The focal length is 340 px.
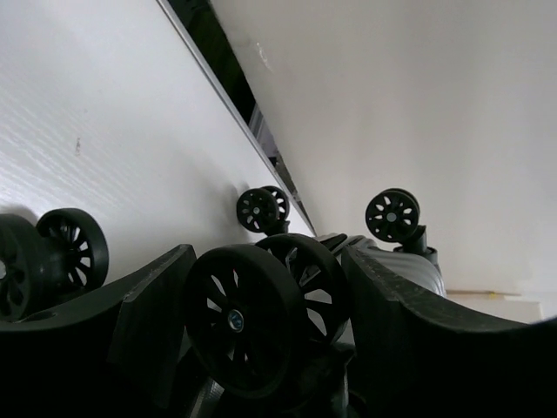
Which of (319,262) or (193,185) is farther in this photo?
(193,185)

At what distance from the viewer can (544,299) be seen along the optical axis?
2.686ft

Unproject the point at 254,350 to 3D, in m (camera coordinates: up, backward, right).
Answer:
(-0.046, -0.115, -0.009)

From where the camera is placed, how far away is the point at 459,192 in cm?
55.1

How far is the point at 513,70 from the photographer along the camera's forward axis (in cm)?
35.4

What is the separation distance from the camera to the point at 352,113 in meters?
0.451

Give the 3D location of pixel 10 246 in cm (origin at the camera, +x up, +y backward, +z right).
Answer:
(-1.5, -15.6, -12.5)

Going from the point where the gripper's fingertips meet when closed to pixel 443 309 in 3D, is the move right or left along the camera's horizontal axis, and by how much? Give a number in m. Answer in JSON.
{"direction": "right", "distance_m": 0.043}

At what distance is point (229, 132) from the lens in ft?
1.262

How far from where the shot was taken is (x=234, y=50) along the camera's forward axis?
15.71 inches

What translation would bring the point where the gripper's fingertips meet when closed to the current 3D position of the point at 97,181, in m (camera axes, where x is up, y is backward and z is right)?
(0.038, -0.082, -0.120)

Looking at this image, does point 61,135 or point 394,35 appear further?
point 394,35

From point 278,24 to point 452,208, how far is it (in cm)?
42.5

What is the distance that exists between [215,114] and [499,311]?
867 mm

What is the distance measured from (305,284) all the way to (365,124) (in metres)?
0.379

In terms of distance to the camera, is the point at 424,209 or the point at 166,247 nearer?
the point at 166,247

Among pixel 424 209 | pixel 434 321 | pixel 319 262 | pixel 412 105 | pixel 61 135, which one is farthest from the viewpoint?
pixel 424 209

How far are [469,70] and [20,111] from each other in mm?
403

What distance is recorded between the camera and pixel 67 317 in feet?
0.233

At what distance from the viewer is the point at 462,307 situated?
79 millimetres

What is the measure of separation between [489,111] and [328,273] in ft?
1.279

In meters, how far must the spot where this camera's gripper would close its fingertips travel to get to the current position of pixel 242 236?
0.268

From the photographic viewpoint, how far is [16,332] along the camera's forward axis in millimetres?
49

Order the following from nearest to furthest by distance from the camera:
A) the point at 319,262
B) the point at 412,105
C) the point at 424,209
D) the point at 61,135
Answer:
the point at 319,262
the point at 61,135
the point at 412,105
the point at 424,209

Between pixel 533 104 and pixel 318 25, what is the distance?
0.261m

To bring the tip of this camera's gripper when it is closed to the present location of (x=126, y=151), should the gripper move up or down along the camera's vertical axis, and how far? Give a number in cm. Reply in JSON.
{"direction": "up", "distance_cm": 6.3}

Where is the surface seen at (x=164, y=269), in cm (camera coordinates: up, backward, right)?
(-1.8, -11.1, -3.8)
